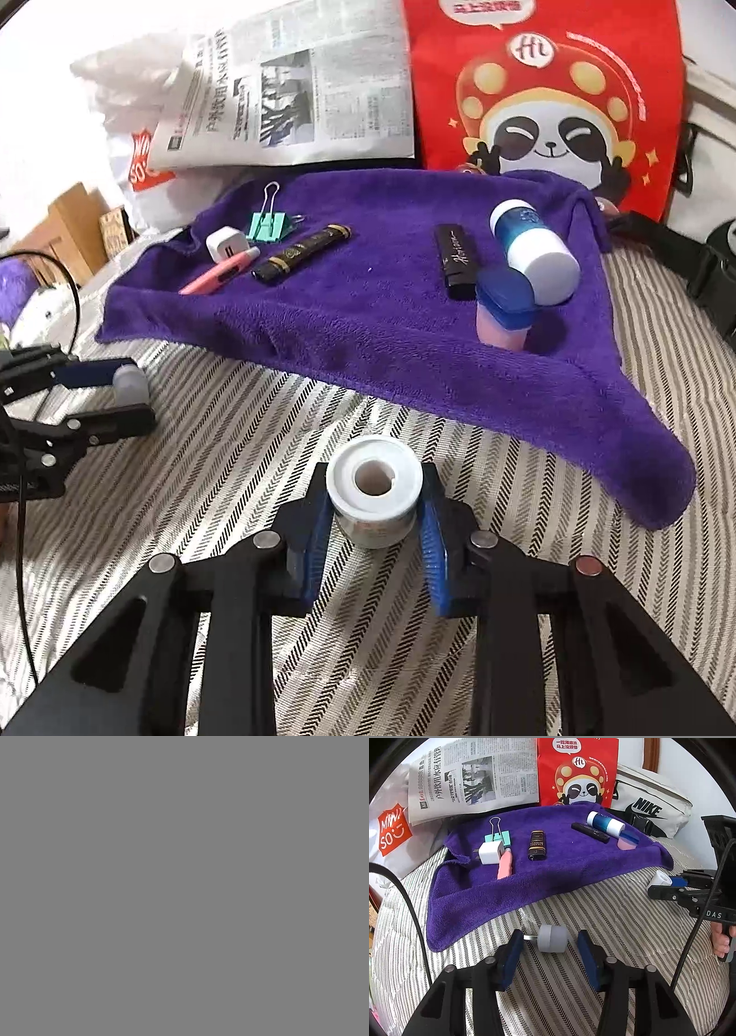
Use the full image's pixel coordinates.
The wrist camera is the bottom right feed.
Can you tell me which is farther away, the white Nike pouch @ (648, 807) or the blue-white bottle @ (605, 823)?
The white Nike pouch.
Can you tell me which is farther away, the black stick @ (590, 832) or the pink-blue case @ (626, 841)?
The black stick.
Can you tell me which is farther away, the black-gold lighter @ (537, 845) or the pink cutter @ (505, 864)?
The black-gold lighter.
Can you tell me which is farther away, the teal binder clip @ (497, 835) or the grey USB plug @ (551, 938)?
The teal binder clip.
